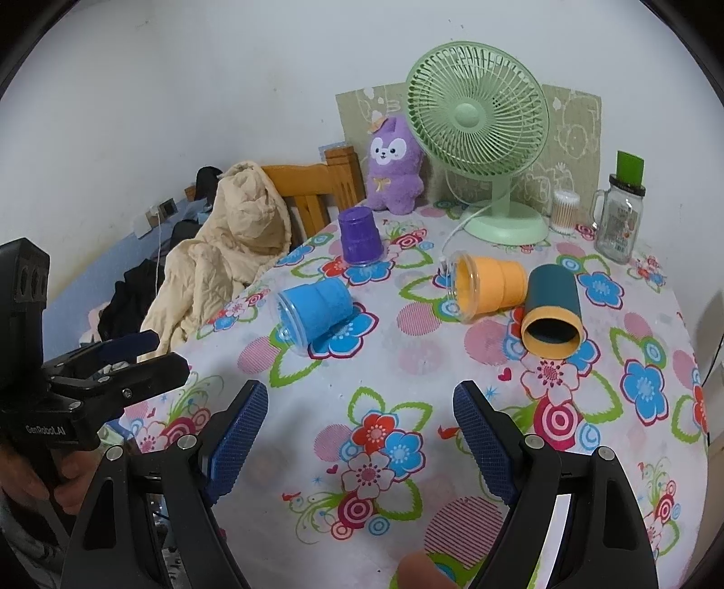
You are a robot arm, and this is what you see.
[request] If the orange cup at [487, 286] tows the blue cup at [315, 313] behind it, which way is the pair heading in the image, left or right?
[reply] right
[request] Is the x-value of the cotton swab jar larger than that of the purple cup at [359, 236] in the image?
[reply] yes
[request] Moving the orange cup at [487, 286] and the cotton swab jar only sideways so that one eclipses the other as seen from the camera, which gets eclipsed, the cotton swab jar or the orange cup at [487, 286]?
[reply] the cotton swab jar
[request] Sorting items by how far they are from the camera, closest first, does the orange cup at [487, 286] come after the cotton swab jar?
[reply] no
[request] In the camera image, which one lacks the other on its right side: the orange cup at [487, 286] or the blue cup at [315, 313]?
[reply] the orange cup
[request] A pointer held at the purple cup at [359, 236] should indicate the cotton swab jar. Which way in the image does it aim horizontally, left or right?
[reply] right
